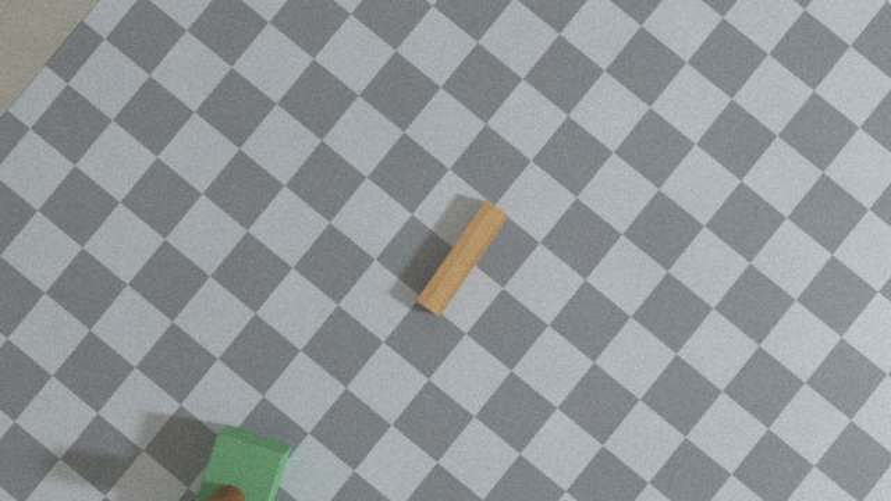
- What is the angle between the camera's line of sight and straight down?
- 1°.
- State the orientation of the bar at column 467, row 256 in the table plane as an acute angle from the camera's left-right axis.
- 55°.
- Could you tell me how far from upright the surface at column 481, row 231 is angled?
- 90°.
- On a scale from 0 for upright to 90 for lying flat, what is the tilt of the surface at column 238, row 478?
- 89°.
